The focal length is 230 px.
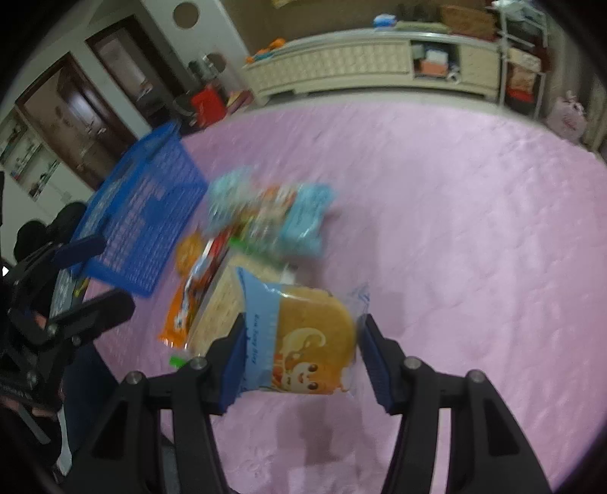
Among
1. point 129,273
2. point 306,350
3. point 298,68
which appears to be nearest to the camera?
point 306,350

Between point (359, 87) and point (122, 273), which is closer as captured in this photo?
point (122, 273)

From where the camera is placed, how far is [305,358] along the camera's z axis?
10.1cm

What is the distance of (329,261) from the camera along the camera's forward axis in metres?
0.200

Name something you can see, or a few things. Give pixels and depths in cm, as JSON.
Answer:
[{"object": "blue-and-orange wrapped round cake packet", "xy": [303, 338], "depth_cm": 10.2}, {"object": "pink quilted mat", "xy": [455, 228], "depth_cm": 17.5}]

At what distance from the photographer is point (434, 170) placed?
21.1 centimetres

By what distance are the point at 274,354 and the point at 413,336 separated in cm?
10.5

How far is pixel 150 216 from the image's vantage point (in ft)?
0.843

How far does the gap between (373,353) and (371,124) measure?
0.307 metres

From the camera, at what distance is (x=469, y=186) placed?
188mm

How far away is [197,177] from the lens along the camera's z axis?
1.031ft

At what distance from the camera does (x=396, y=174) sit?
0.736 ft

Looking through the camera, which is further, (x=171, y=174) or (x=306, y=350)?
(x=171, y=174)

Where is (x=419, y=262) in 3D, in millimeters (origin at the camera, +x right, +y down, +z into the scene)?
(93, 3, 173)

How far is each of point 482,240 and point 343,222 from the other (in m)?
0.134

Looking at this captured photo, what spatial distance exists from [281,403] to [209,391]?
117 millimetres

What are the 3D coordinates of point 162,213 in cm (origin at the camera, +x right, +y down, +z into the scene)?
(-19.6, -6.4, 27.5)

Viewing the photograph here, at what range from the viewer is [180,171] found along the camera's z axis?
28.0 cm
